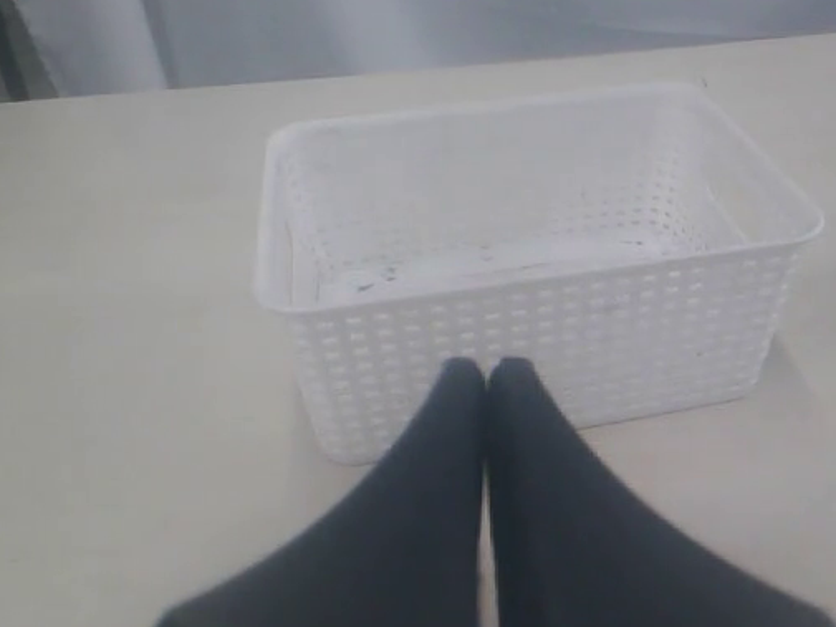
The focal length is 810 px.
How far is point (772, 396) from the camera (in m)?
0.358
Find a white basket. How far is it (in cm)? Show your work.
Pixel: (545, 330)
Edge pixels: (258, 301), (811, 241)
Apparent size = √((811 − 258)² + (301 − 241)²) = 556 px
True size ≈ 20.0 cm
Distance from the camera = focal length × true size ÷ apparent size = 810 × 20.0 ÷ 556 = 29.1 cm
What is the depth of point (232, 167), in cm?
56.0
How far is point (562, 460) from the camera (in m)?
0.084
